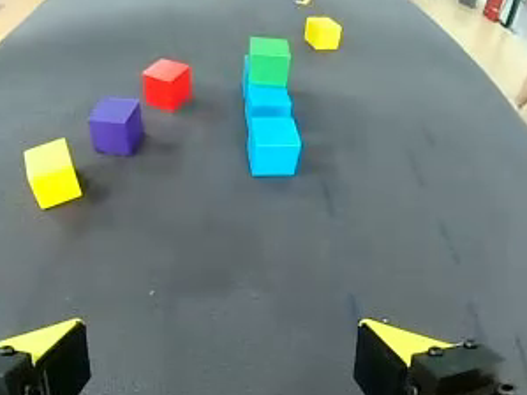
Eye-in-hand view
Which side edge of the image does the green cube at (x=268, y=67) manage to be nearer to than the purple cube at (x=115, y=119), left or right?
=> right
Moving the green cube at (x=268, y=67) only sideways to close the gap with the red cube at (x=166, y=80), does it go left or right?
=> left
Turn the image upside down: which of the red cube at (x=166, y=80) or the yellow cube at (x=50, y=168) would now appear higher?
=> the yellow cube
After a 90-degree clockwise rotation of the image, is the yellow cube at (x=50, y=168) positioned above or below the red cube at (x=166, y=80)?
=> above
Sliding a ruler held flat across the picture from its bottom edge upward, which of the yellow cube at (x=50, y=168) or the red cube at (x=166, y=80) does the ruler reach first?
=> the yellow cube
